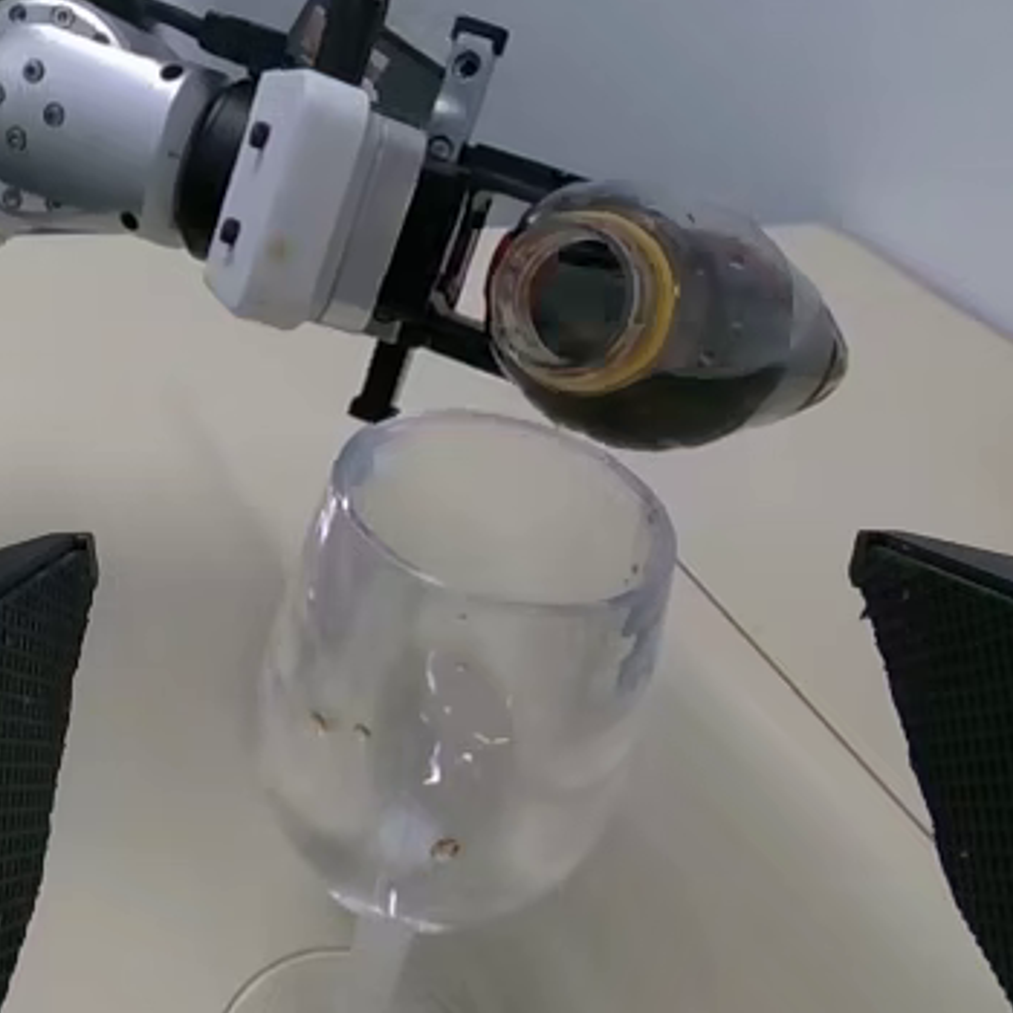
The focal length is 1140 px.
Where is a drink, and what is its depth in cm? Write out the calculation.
Location: (678, 403)
Opposite edges: (549, 415), (763, 407)
Size in pixels = √((763 - 549)² + (415 - 407)²) = 214 px
Actual size ≈ 4.3 cm
Distance = focal length · actual size / size in pixels = 1140 · 4.3 / 214 = 22.9 cm
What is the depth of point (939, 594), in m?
0.091
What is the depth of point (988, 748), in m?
0.083
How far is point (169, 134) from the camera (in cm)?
28.0
